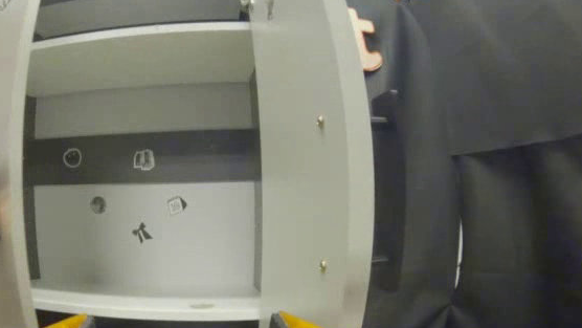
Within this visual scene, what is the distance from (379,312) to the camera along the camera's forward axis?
1.01 meters

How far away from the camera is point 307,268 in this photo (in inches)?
9.13

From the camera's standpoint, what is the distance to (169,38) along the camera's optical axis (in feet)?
1.41

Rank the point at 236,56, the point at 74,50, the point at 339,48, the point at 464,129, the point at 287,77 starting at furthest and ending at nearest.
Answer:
the point at 464,129, the point at 236,56, the point at 74,50, the point at 287,77, the point at 339,48

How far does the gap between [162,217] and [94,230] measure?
0.16 metres

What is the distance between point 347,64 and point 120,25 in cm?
62.7

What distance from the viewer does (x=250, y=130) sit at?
0.70 meters

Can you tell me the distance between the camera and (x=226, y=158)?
0.69 m

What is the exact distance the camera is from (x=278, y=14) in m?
0.28

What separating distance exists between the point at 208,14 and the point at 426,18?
886mm

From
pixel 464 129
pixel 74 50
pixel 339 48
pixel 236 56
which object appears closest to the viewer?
pixel 339 48

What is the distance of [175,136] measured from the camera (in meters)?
0.67

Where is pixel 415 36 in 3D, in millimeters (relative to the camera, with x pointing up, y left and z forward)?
(534, -506, 1134)

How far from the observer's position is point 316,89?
213 mm

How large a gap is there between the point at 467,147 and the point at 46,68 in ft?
3.74

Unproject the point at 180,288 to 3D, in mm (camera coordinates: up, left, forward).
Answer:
(-290, 213, 612)

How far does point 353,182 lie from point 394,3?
4.217ft

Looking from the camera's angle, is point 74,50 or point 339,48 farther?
point 74,50

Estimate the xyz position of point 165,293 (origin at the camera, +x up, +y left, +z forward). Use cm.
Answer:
(-27.2, 21.7, 54.0)

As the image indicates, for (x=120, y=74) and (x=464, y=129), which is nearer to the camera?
(x=120, y=74)

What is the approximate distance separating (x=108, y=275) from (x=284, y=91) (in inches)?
24.75

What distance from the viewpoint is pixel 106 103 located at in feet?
2.10

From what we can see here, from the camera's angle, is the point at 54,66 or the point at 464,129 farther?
the point at 464,129
